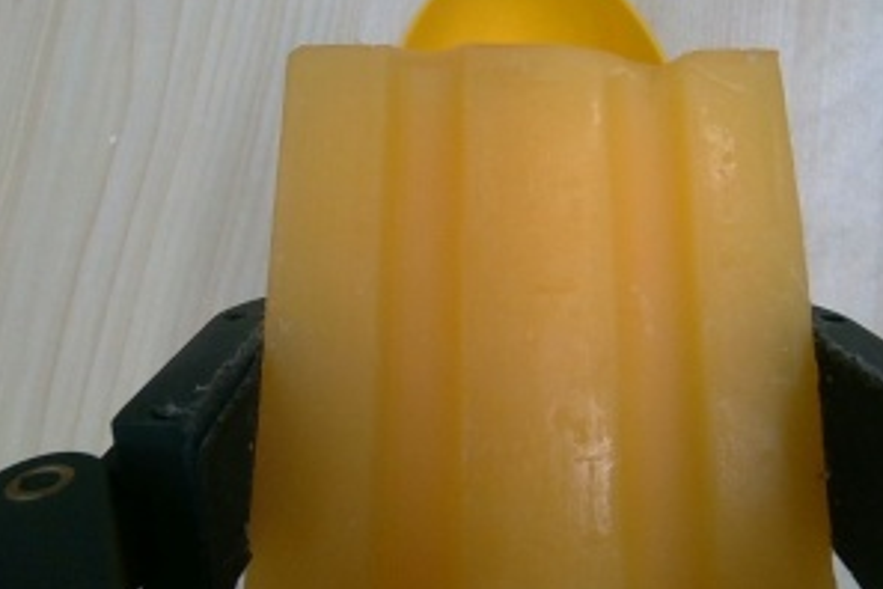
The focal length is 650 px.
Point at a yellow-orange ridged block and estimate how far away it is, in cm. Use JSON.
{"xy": [542, 486], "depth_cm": 7.2}
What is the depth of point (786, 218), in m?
0.080
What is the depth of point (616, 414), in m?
0.075
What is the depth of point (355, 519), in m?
0.074
